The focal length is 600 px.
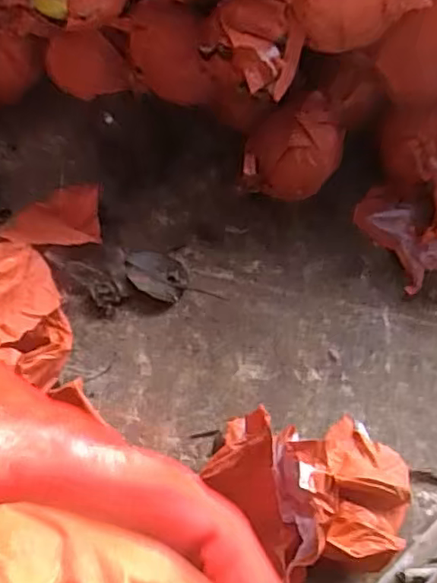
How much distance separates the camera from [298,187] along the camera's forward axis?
621mm

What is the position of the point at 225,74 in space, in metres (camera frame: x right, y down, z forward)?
(0.005, -0.195, 0.607)

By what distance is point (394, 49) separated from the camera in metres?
0.576

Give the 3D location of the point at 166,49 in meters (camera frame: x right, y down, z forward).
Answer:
(-0.048, -0.212, 0.591)

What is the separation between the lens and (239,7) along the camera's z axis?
563 millimetres

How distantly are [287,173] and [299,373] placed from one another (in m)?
0.192

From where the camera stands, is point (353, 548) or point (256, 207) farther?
point (256, 207)

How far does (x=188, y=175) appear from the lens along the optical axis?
666 mm

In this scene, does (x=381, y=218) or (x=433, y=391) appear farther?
(x=381, y=218)

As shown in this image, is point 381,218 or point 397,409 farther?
point 381,218

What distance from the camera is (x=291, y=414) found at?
0.546 metres

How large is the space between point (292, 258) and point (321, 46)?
0.615ft

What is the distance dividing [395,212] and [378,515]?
310mm

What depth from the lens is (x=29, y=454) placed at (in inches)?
5.52

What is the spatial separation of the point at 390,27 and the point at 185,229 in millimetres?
251

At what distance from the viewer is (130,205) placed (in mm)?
640

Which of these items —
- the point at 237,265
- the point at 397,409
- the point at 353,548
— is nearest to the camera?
the point at 353,548

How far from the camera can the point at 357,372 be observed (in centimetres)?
57.2

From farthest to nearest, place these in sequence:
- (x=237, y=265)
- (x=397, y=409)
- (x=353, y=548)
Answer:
(x=237, y=265)
(x=397, y=409)
(x=353, y=548)

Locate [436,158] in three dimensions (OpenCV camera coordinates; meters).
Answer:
(0.207, -0.120, 0.613)

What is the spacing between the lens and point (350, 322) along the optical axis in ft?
1.957

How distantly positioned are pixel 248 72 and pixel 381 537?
39.7 centimetres

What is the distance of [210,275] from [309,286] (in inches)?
3.91
